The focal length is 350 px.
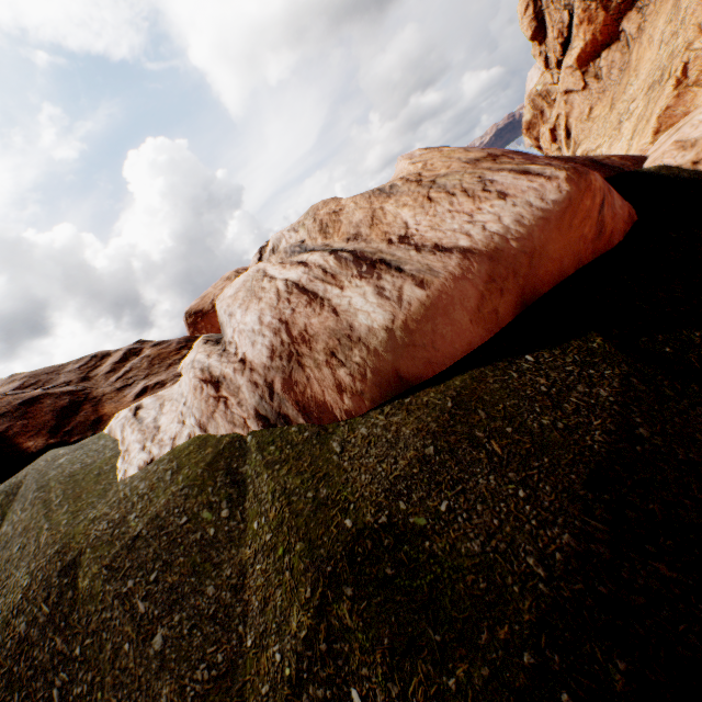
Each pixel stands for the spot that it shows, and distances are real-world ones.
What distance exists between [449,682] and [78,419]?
22.1 feet

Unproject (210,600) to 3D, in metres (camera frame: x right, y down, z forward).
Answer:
(-1.12, 1.98, 2.78)

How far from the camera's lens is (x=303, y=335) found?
13.6ft

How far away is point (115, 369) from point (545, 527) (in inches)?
318

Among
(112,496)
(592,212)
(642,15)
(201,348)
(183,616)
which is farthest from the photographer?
(642,15)

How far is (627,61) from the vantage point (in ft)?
88.8

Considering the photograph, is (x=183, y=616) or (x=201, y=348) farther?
(x=201, y=348)

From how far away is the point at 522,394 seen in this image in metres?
3.22

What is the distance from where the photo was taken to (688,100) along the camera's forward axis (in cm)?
2309

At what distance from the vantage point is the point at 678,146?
6035mm

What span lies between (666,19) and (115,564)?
3951cm

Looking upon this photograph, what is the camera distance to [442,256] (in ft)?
13.7

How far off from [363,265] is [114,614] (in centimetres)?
425

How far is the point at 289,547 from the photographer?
2771 millimetres

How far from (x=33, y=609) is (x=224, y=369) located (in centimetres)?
272

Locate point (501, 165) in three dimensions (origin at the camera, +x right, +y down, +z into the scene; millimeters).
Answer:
(2150, -2651, 5004)

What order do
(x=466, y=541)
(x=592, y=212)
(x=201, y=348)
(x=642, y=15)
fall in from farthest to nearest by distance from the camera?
(x=642, y=15) > (x=201, y=348) > (x=592, y=212) > (x=466, y=541)

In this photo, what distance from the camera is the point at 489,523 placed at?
8.36 ft

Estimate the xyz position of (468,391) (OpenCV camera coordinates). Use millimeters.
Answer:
(1131, 384, 3365)

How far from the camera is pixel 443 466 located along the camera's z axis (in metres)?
2.90

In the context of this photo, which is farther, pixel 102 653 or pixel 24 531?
pixel 24 531

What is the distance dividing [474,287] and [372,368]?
1.46m

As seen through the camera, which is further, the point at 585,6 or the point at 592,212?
the point at 585,6
